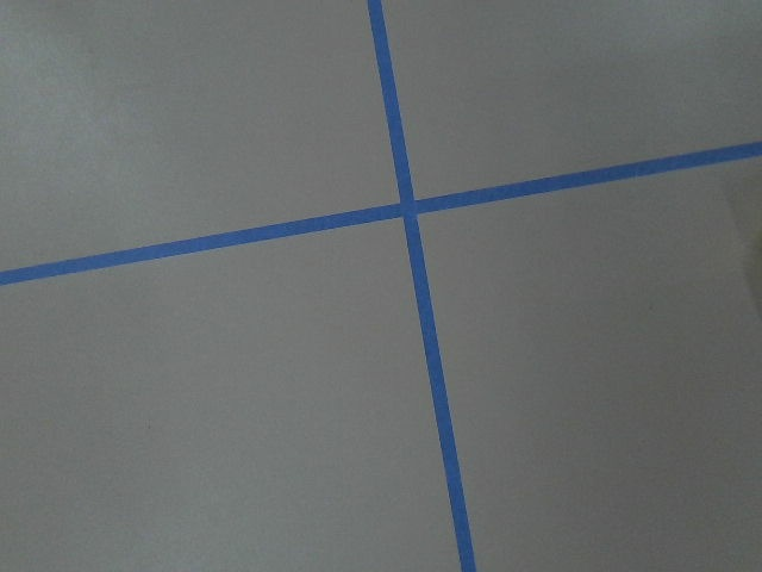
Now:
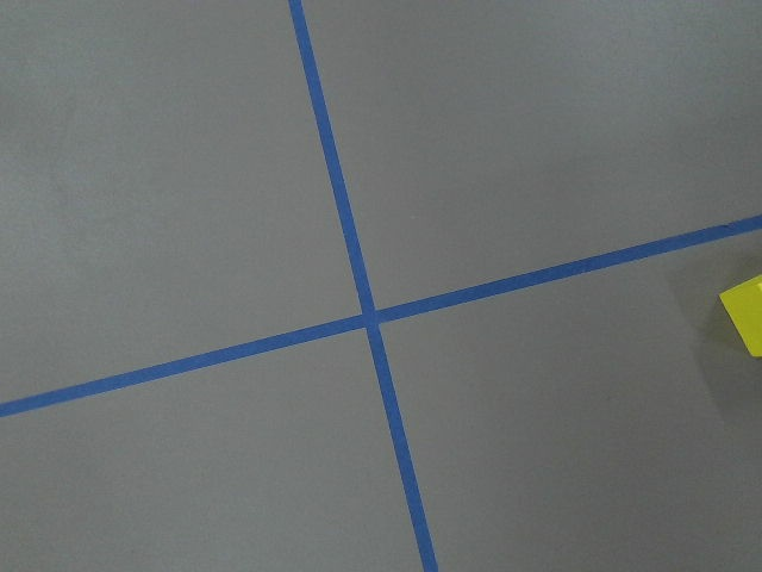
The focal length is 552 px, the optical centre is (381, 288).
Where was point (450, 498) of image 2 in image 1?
[476, 396]
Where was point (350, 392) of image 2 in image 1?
[382, 282]
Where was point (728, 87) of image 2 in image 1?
out of view
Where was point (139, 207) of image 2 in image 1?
[174, 74]
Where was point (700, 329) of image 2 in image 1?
[751, 244]
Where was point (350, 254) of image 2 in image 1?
[393, 139]
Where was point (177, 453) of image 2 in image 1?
[201, 330]
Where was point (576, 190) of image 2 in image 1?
[637, 89]
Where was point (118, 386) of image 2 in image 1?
[143, 259]
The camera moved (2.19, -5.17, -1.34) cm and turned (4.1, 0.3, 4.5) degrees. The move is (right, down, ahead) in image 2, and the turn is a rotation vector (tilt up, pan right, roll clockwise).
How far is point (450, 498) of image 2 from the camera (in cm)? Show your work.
In image 1: (476, 396)
Lens distortion: small
Without the rotation = (476, 396) rotated by (-4.1, -0.3, -4.5) degrees = (484, 430)
Parallax in y = 430 - 498 = -68 px
Pixels from centre = 430 - 288 = 142 px
Depth = (focal length * move down - pixels from centre * move ahead) / parallax = (552 * (-5.17) - 142 * (-1.34)) / (-68) = (-2853.84 - (-190.28)) / (-68) = -2663.56 / (-68) = 39.2 cm
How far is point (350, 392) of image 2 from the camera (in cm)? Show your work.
In image 1: (382, 282)
Lens distortion: small
Without the rotation = (382, 282) rotated by (-4.1, -0.3, -4.5) degrees = (380, 322)
Parallax in y = 322 - 392 = -70 px
Pixels from centre = 322 - 288 = 34 px
Depth = (focal length * move down - pixels from centre * move ahead) / parallax = (552 * (-5.17) - 34 * (-1.34)) / (-70) = (-2853.84 - (-45.56)) / (-70) = -2808.28 / (-70) = 40.1 cm
